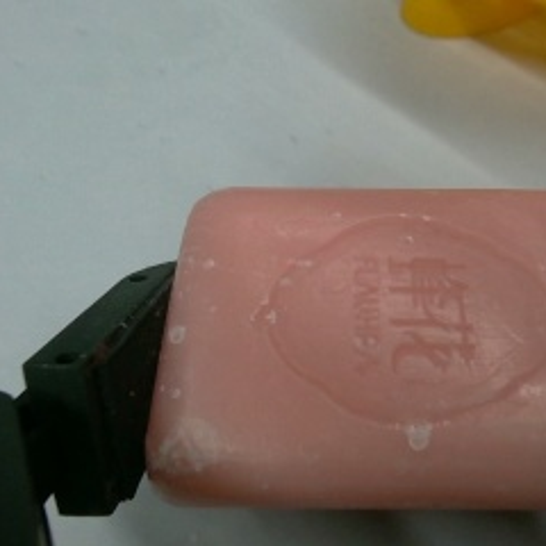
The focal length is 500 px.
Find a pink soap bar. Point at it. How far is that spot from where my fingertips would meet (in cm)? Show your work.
Where the fingertips would meet: pixel (388, 301), depth ~ 11.2 cm
Pink soap bar: pixel (408, 358), depth ~ 7.0 cm
Ahead = object depth - fingertip depth = 7.0 - 11.2 = -4.2 cm
Right of the fingertips ~ 0.0 cm
Down from the fingertips ~ 0.6 cm
Distance = sqrt(ahead**2 + right**2 + down**2) = sqrt((-4.2)**2 + 0.0**2 + 0.6**2) = 4.2 cm
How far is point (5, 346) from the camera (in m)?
0.114
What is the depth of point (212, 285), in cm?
7.7
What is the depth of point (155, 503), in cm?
8.3
